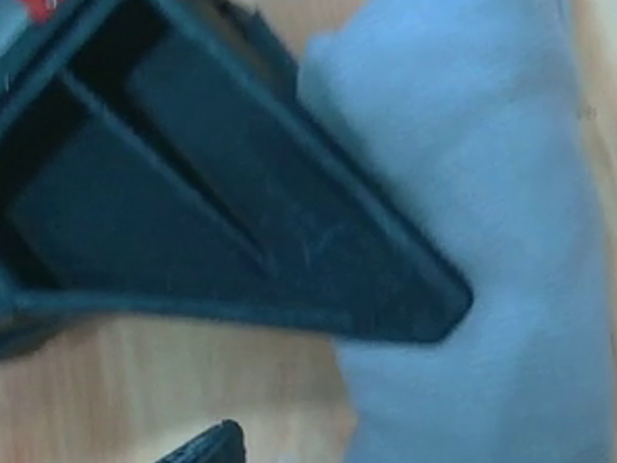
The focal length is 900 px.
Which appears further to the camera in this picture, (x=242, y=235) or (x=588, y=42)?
(x=588, y=42)

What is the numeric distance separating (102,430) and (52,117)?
0.10 meters

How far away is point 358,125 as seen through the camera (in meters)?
0.16

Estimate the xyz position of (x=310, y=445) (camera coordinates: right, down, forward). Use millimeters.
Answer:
(1, 49, 207)

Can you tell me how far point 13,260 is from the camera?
17.5cm

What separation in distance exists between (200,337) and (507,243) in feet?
0.34

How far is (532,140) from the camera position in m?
0.15

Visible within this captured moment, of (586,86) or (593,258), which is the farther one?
(586,86)

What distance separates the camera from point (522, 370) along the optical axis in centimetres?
14.9

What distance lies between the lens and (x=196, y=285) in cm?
16.9

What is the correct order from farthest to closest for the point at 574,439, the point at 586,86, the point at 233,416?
the point at 233,416
the point at 586,86
the point at 574,439

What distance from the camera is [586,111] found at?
190 millimetres

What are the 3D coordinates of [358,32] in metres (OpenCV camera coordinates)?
(0.009, -0.034, 0.160)

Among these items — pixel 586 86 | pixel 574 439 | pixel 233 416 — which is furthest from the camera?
pixel 233 416

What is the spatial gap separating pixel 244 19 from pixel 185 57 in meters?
0.03

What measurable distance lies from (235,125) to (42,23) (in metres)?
0.03

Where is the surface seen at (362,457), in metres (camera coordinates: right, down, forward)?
(0.010, 0.041, 0.162)

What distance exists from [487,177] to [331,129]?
0.03 meters

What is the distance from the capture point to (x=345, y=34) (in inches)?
6.36

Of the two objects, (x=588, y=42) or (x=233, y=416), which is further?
(x=233, y=416)

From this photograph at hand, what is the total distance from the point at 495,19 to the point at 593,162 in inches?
1.87

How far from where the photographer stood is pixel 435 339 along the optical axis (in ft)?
0.51

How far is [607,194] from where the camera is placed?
18.2 centimetres
